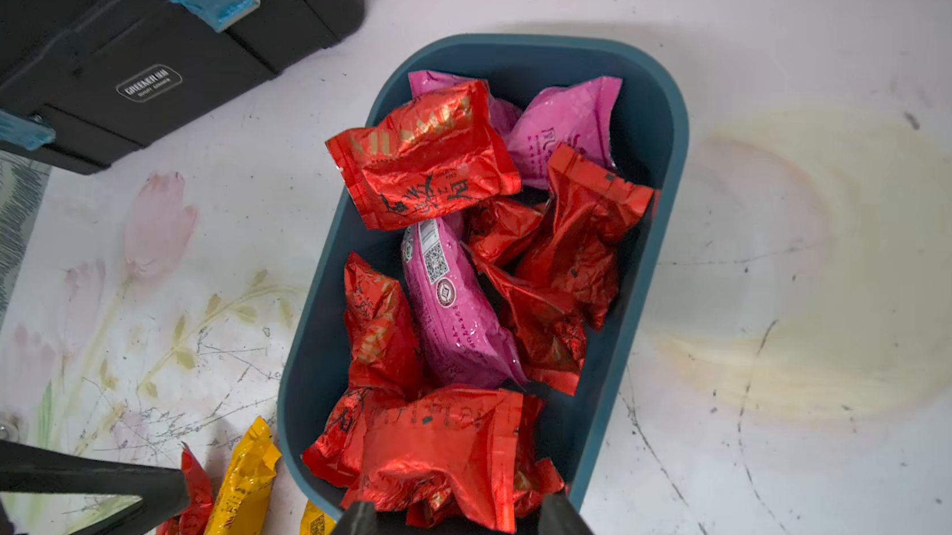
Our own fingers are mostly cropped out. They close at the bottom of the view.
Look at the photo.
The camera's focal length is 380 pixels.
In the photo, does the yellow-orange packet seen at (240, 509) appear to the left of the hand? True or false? true
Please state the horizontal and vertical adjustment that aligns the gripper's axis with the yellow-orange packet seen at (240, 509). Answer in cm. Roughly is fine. 14 left and 13 down
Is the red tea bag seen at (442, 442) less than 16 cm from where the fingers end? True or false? true
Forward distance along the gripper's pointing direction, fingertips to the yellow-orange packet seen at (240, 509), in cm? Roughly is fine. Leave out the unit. 10
